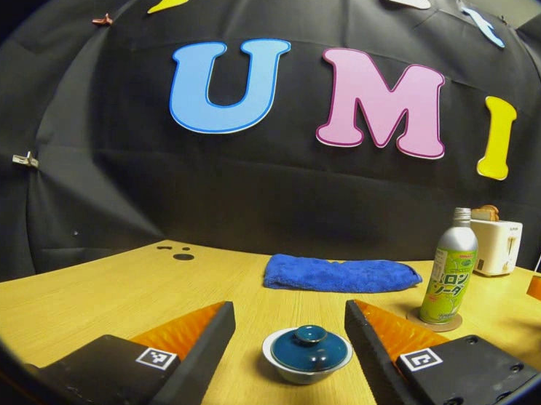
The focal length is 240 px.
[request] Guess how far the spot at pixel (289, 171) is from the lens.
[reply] 56.1 cm
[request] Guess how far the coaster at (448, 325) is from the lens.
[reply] 20.4 cm
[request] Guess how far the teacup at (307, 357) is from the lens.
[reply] 13.8 cm
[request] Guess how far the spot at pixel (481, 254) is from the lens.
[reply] 39.6 cm
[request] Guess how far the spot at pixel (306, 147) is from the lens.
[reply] 54.3 cm
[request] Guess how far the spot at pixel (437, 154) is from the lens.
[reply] 48.1 cm
